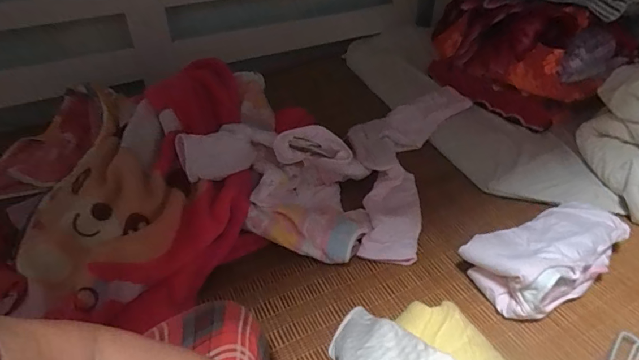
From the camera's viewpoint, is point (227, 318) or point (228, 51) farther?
point (228, 51)

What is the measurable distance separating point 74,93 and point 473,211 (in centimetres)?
91.4

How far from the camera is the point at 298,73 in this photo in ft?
4.372

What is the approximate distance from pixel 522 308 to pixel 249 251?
45.5cm

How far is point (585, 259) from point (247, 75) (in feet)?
2.461

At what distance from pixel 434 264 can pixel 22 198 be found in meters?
0.830

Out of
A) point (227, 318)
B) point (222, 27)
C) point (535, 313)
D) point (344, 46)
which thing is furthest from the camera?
point (344, 46)

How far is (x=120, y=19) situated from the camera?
104.0cm

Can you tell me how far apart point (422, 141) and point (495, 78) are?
0.249 meters

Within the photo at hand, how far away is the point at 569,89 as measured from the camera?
92.9cm

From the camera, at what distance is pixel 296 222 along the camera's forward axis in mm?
736

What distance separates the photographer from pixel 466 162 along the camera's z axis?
924 mm

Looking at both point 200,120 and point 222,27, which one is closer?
point 200,120

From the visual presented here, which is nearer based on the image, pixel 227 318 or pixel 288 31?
pixel 227 318

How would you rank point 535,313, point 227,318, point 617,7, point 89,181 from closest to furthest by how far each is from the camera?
point 227,318, point 535,313, point 89,181, point 617,7

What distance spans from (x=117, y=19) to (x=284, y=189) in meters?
0.632

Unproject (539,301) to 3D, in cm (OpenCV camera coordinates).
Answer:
(32.0, 17.6, 61.2)

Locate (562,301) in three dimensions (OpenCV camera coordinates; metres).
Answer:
(0.378, 0.189, 0.654)

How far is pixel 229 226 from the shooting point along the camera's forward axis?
72.2cm

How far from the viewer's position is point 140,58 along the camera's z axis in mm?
1115

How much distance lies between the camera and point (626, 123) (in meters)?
0.833

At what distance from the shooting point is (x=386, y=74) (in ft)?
4.712

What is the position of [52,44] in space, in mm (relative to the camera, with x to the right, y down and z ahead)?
(-665, -338, 1052)
